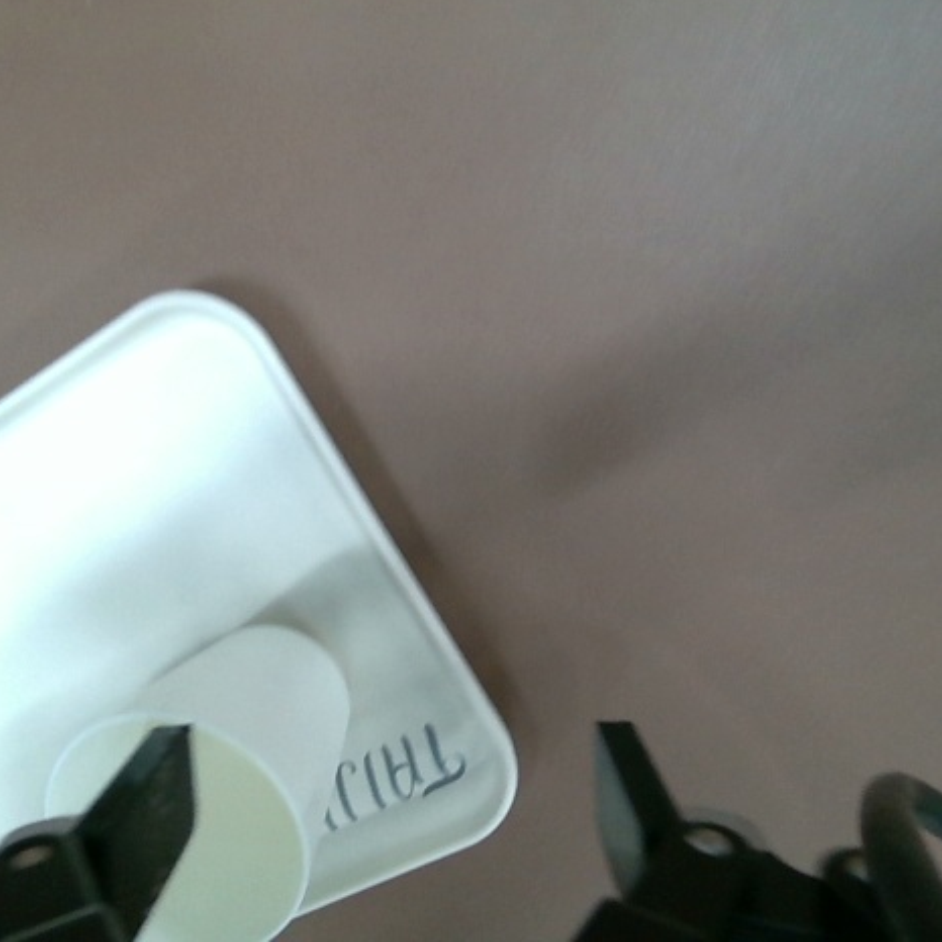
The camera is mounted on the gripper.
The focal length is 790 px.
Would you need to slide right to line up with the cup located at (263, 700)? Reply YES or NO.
NO
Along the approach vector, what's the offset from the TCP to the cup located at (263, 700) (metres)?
Looks like 0.063 metres.
